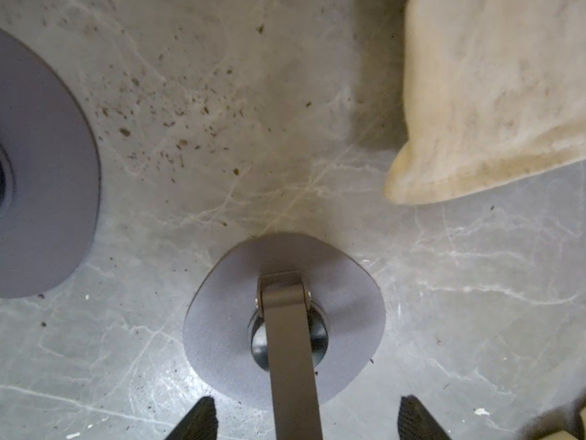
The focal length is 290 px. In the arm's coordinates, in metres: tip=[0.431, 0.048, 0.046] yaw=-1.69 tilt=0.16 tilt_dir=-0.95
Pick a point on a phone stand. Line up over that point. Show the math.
Phone stand: at (291, 354)
Going straight down, the gripper lands at: (305, 414)
Offset right in the image ≈ -0.004 m
Offset up in the image ≈ 0.018 m
Image right, in the arm's axes = (cos(yaw), sin(yaw)) = (cos(-1.69), sin(-1.69)) = (-0.119, -0.993)
Image up, in the arm's axes = (-sin(yaw), cos(yaw)) = (0.993, -0.119)
Move = offset right × image right + offset up × image up = -0.004 × (-0.119, -0.993) + 0.018 × (0.993, -0.119) = (0.018, 0.002) m
Goal = tip + move = (0.431, 0.048) + (0.018, 0.002) = (0.449, 0.050) m
Length of the move = √(0.018² + 0.002²) = 0.018 m
Already lined up (within 0.02 m)? 0.018 < 0.02, so yes
